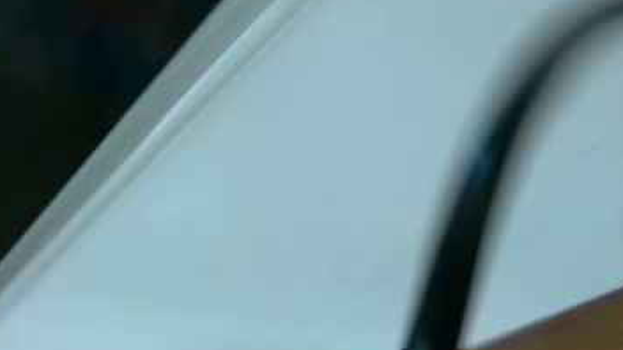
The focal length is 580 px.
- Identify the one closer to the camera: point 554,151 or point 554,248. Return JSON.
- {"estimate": "point 554,151"}
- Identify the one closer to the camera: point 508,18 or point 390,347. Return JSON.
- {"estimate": "point 508,18"}
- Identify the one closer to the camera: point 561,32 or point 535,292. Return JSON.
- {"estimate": "point 561,32"}
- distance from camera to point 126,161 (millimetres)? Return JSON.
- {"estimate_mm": 423}
